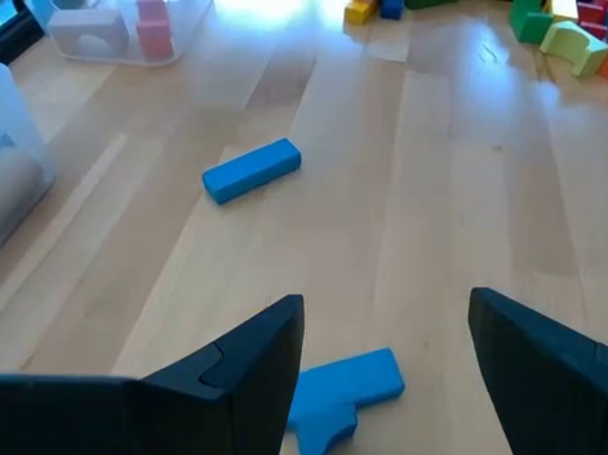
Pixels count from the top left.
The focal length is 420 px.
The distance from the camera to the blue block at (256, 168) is 32.0 centimeters.
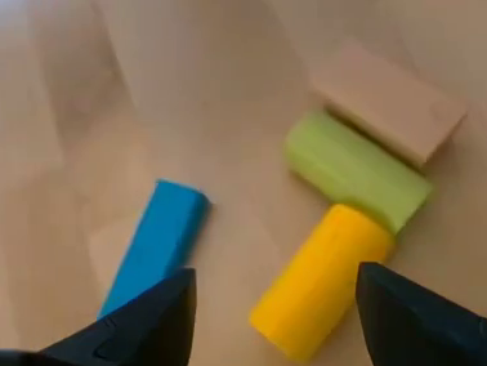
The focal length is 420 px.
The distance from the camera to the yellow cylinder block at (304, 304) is 15.8 centimeters.
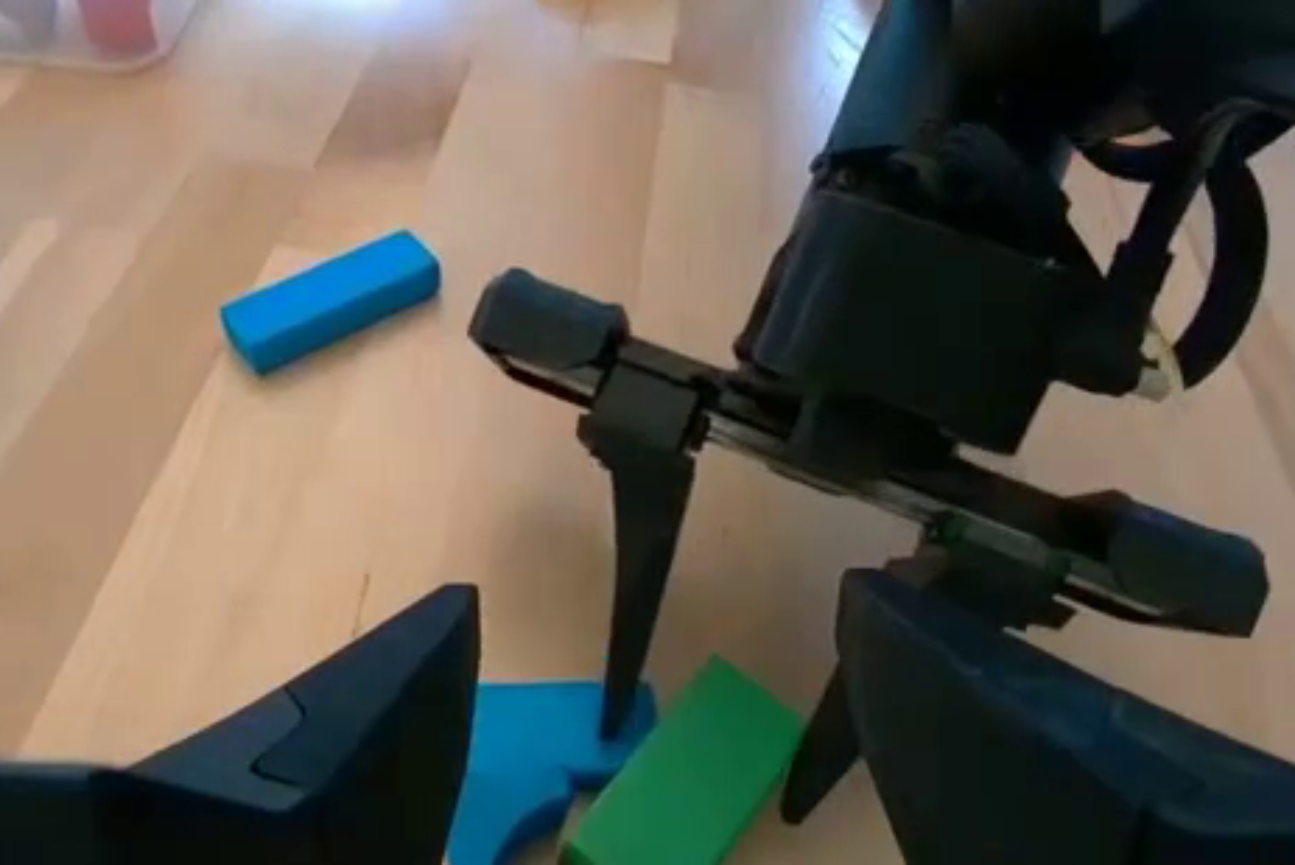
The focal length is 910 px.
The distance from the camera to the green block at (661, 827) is 20.7 centimeters.
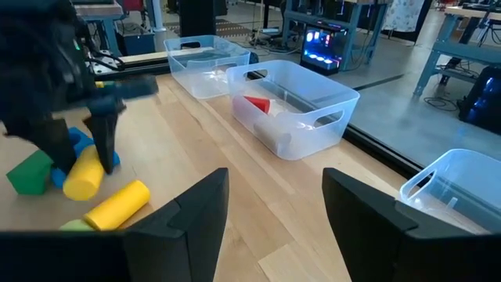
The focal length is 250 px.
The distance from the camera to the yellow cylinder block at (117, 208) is 26.2 centimeters.
